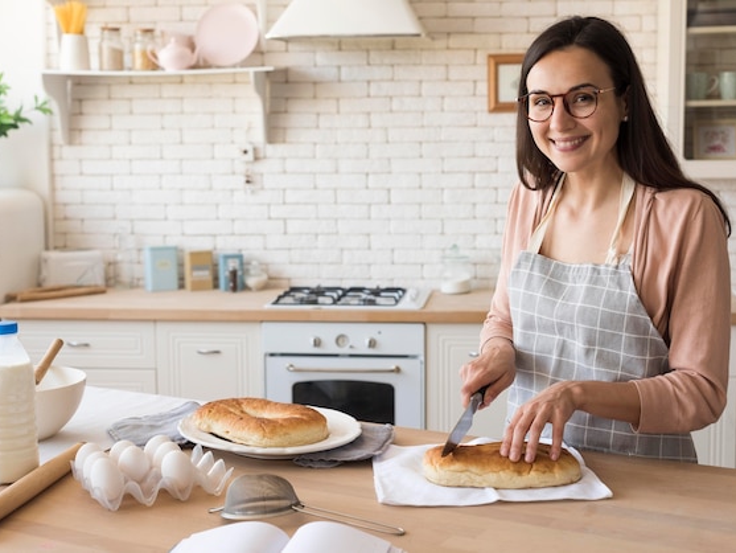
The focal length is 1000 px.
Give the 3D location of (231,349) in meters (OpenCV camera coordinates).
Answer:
(-0.54, 0.29, 4.00)

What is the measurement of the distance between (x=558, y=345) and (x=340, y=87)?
8.20ft

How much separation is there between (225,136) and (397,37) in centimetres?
91

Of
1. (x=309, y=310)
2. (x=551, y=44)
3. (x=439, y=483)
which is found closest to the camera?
(x=439, y=483)

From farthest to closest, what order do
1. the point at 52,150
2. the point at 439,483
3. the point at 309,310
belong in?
the point at 52,150
the point at 309,310
the point at 439,483

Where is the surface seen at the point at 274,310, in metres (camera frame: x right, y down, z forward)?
(-0.37, 0.13, 3.93)

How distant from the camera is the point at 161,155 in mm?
4574

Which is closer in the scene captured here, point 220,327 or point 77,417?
point 77,417

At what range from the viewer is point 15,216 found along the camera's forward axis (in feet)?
14.1

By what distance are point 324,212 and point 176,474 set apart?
290cm

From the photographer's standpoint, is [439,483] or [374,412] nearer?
[439,483]

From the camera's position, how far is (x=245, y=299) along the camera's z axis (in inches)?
165

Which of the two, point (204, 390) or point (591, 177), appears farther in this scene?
point (204, 390)

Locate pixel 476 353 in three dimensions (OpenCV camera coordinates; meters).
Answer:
(0.42, 0.30, 3.88)

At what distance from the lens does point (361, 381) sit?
12.8ft

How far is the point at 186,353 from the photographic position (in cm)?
404

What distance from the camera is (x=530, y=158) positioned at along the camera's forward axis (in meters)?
2.34

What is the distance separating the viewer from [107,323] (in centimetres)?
406

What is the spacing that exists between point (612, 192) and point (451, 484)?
32.8 inches

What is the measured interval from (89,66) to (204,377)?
149cm

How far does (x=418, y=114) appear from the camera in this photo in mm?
4411

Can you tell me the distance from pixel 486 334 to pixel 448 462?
2.18ft

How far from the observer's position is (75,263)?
4.49m
